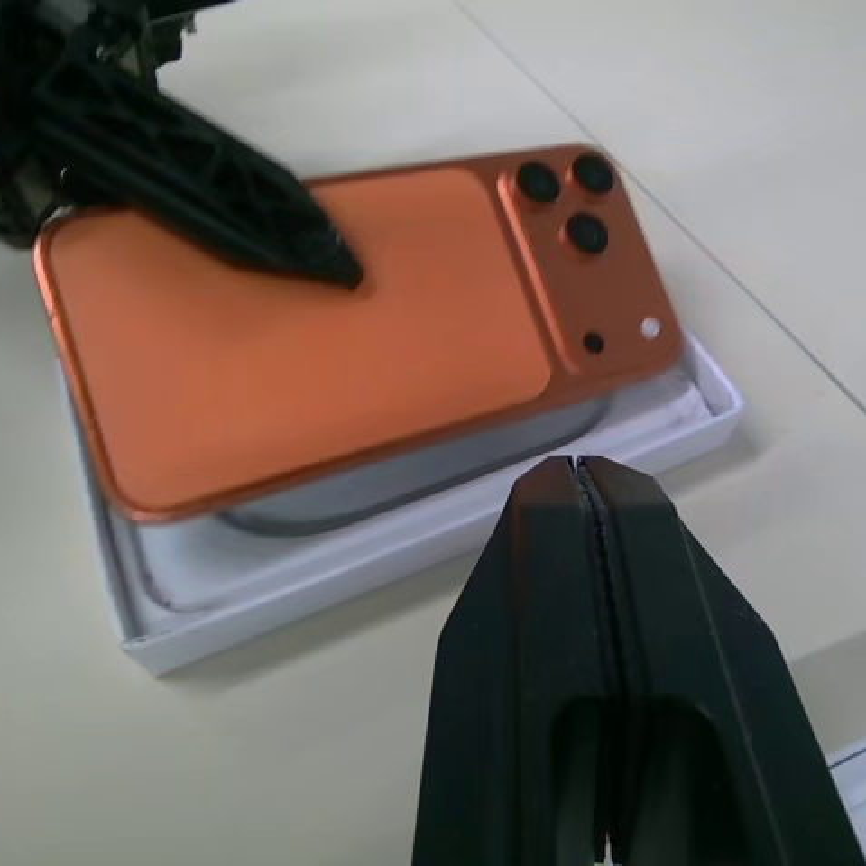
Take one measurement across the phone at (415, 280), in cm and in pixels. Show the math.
Actual size ≈ 15.5 cm
Opposite edges: (68, 386), (633, 215)
Size in the image = √((633 - 68)² + (386 - 215)²) = 590 px
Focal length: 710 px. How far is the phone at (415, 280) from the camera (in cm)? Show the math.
Depth = focal length · actual size / size in the image = 710 · 15.5 / 590 = 18.7 cm
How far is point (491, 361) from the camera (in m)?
0.18
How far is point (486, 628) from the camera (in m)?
0.07
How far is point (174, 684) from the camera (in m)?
0.18
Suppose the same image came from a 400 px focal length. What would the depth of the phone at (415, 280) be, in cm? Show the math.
Depth = focal length · actual size / size in the image = 400 · 15.5 / 590 = 10.5 cm
